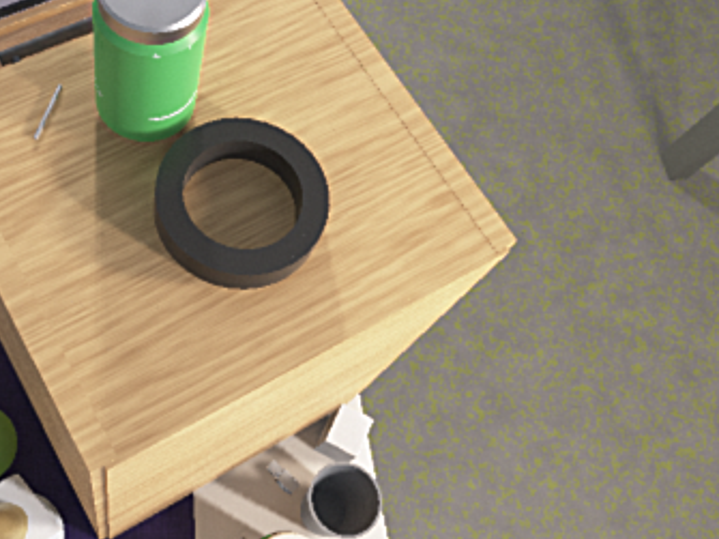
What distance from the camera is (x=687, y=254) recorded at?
2210mm

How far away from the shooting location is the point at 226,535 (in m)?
0.893

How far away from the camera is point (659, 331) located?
210.9cm

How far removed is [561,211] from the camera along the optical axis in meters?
2.168

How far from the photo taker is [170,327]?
519 millimetres

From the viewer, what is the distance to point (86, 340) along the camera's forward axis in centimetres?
50.2

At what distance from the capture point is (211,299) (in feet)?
1.747

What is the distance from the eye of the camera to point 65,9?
2.956ft
